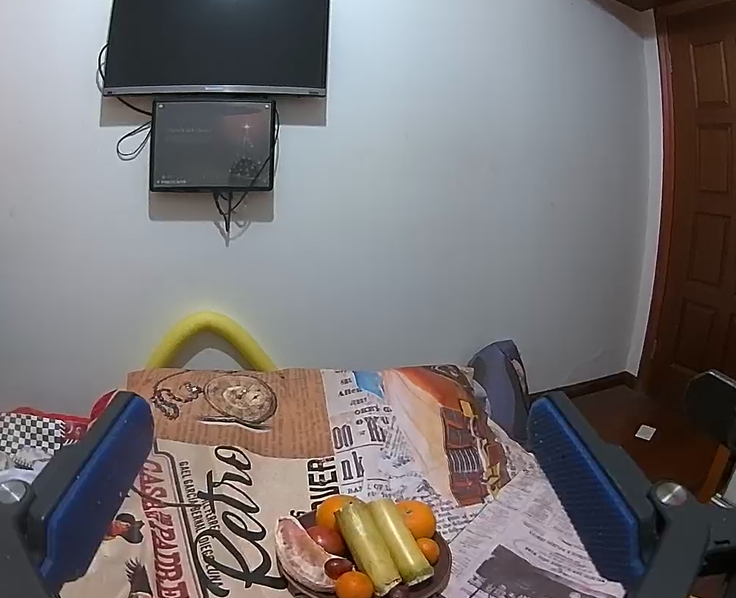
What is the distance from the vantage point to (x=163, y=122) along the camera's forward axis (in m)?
1.206

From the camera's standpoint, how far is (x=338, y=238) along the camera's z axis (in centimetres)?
154.6

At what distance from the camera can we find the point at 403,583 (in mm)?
408

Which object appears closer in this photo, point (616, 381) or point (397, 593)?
point (397, 593)

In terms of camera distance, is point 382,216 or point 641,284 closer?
point 382,216

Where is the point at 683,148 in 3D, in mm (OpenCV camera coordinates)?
(1549, -689, 1738)

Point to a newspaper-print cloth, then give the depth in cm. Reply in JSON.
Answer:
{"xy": [209, 528], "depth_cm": 47.4}

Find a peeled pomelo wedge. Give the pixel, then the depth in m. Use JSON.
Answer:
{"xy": [300, 550], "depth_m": 0.415}

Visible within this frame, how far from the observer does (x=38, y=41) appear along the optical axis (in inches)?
41.24

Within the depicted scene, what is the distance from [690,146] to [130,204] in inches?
94.29

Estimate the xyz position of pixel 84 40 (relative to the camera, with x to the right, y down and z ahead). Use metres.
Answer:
(-0.934, -0.841, 1.107)

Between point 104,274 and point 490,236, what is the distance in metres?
1.422

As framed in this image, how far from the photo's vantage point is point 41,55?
106.6 cm

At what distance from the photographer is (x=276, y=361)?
5.189 feet

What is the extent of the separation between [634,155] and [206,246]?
1.998 meters

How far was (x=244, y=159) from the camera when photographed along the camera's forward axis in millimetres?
1313

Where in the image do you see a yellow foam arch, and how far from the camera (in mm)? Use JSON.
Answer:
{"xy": [208, 322], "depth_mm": 1434}

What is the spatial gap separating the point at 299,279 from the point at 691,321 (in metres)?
1.831

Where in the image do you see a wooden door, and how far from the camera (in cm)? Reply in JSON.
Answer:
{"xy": [711, 201], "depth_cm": 163.2}

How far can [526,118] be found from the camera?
5.478 ft

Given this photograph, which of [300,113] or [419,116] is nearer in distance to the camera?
[300,113]
